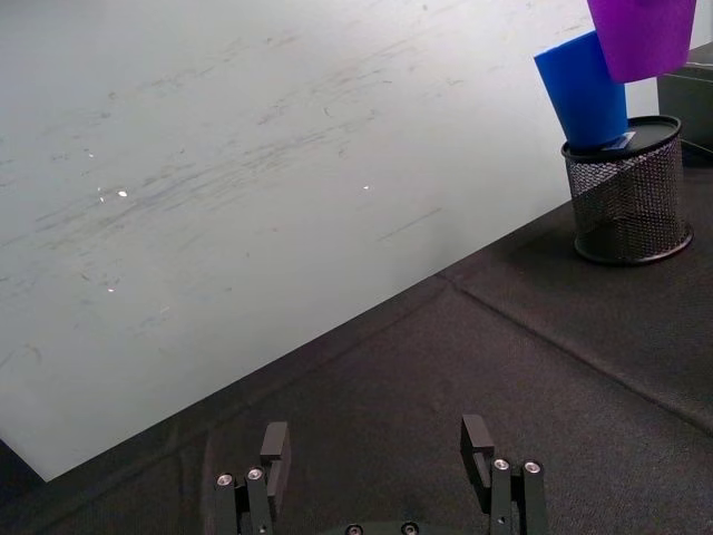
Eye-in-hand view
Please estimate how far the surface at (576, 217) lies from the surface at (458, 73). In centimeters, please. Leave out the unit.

38.3

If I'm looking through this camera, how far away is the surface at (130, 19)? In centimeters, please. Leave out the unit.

53.5

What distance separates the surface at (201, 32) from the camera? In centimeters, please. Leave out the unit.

56.1

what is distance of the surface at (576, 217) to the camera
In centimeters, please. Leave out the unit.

39.3

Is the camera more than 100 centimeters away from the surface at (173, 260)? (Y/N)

N.

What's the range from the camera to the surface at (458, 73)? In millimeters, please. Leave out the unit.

678

